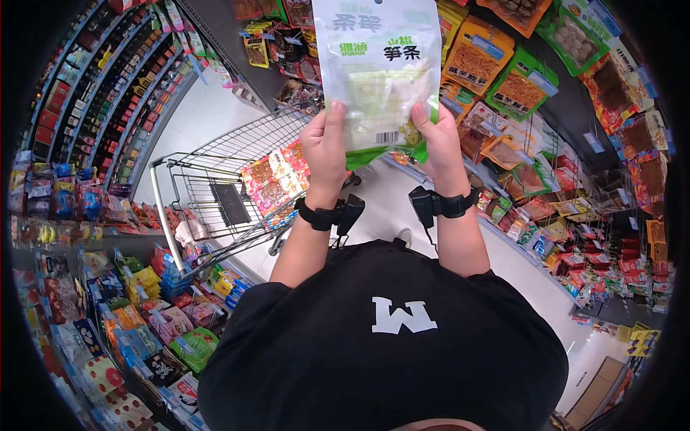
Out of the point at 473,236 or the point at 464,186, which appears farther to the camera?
the point at 473,236

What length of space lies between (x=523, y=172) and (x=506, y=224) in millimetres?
560

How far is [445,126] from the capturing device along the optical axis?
26.2cm

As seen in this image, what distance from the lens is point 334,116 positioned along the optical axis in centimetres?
24.4

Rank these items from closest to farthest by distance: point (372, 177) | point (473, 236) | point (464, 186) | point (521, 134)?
point (464, 186) < point (473, 236) < point (521, 134) < point (372, 177)

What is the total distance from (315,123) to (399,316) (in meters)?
0.268

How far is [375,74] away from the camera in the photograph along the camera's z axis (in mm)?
223

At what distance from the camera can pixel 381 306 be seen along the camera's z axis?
0.918 feet

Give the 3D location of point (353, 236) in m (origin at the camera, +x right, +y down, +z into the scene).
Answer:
(0.058, 0.148, 1.427)

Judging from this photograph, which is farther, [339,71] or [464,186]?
[464,186]

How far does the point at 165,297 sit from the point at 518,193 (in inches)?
91.10

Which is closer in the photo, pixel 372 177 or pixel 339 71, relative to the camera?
pixel 339 71

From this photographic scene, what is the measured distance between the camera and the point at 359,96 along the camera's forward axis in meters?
0.238

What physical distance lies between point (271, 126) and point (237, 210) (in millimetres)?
412

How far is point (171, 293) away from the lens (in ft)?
3.219

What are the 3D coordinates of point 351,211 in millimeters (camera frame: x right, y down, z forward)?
(11, -4, 354)

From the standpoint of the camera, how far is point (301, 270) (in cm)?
34.8

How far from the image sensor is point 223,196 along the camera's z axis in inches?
34.91

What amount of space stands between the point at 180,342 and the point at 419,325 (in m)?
0.888

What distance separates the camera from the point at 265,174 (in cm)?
107.2

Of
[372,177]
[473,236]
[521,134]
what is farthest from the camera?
[372,177]

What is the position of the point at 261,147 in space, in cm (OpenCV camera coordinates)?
(-42.5, -33.3, 102.8)

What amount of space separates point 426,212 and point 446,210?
0.033 meters
